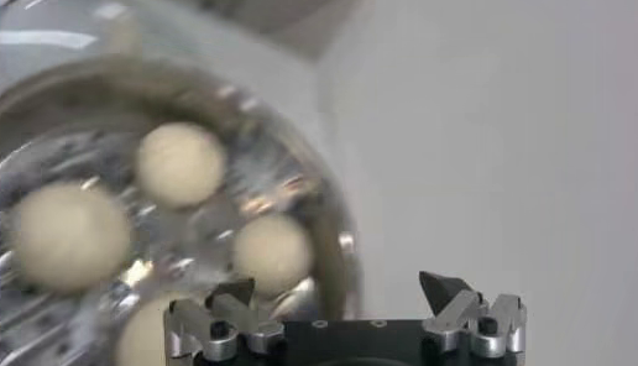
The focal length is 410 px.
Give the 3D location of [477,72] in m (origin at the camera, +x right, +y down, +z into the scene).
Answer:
(0.219, -0.152, 0.561)

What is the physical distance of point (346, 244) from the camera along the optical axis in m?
0.38

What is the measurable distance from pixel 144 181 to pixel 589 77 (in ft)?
1.53

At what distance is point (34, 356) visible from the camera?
25.6 centimetres

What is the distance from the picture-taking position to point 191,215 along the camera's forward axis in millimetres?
371

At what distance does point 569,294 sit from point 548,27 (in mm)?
313

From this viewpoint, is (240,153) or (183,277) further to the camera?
(240,153)

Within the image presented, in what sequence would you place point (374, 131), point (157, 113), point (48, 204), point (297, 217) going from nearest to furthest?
point (48, 204) → point (157, 113) → point (297, 217) → point (374, 131)

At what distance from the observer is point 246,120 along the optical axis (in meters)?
0.40

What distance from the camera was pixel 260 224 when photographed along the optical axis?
0.37 meters

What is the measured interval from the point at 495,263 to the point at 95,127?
0.45 meters

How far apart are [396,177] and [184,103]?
36.6 centimetres

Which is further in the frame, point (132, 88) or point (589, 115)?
point (589, 115)

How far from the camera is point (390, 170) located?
0.66 meters

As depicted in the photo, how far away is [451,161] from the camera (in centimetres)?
56.2

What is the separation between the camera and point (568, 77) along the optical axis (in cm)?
45.6

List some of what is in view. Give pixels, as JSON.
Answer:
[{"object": "basket", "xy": [71, 176]}]

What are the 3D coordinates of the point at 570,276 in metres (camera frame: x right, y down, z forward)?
(0.254, 0.094, 0.406)
